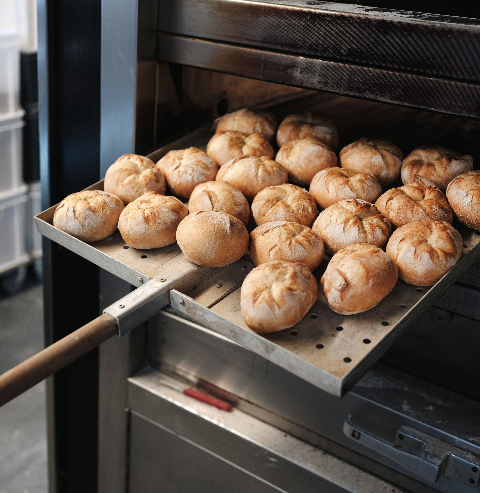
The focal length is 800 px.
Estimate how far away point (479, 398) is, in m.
1.163
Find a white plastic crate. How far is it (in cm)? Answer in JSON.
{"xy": [30, 222], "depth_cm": 267.5}
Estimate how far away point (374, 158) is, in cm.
113.9
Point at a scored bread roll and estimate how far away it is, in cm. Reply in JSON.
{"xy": [414, 203], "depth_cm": 104.3}
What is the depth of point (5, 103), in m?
2.366
